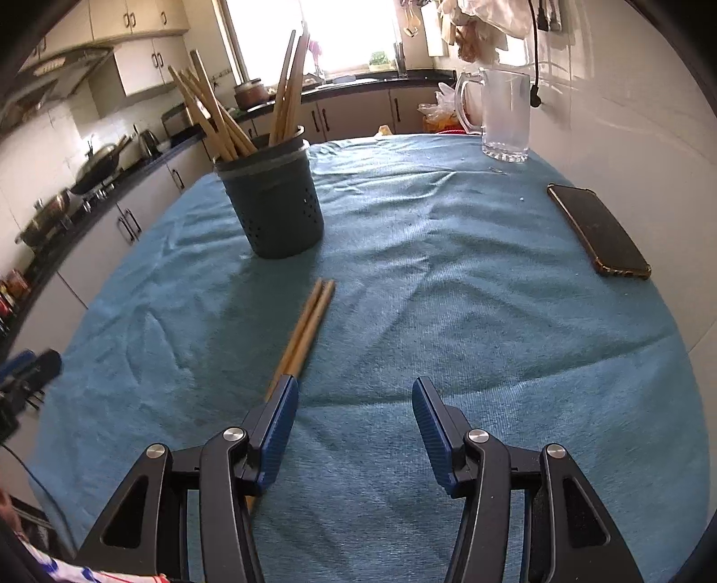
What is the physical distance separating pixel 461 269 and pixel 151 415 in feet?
0.85

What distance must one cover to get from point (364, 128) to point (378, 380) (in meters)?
1.43

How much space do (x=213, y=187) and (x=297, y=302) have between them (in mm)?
405

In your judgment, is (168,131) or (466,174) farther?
(168,131)

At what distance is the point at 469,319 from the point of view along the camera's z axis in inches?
6.52

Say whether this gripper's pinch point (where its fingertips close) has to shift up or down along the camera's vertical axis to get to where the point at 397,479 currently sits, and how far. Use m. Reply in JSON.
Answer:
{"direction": "down", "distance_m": 0.044}

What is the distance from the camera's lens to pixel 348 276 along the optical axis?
21.0 cm

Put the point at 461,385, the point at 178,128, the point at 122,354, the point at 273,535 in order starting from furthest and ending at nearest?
the point at 178,128 → the point at 122,354 → the point at 461,385 → the point at 273,535

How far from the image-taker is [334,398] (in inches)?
5.82

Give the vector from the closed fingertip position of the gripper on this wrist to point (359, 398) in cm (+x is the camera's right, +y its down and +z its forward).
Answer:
(0.2, 1.2, 1.6)

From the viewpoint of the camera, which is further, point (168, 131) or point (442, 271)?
point (168, 131)

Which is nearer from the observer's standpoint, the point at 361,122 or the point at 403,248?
the point at 403,248

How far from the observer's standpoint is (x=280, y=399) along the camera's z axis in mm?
98

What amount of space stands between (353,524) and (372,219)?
9.66 inches

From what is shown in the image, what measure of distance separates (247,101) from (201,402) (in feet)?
6.30

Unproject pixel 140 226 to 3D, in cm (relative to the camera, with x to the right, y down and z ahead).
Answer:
(-92.8, -36.5, 89.2)

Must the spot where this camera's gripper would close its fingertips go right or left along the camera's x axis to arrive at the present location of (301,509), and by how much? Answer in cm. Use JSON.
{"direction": "left", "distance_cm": 2.7}

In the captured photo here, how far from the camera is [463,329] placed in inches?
6.39

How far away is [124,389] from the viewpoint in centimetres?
17.0

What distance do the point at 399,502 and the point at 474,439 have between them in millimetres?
60

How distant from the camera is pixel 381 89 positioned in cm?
101.9

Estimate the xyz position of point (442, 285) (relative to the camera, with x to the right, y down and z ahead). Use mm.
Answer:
(63, -17, 188)

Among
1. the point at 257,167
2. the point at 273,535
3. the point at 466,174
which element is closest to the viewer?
the point at 273,535

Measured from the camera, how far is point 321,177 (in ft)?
1.15

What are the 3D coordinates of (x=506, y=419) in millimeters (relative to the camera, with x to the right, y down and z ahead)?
(79, 57, 119)

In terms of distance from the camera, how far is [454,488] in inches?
2.46

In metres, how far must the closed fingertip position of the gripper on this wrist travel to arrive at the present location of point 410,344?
0.05
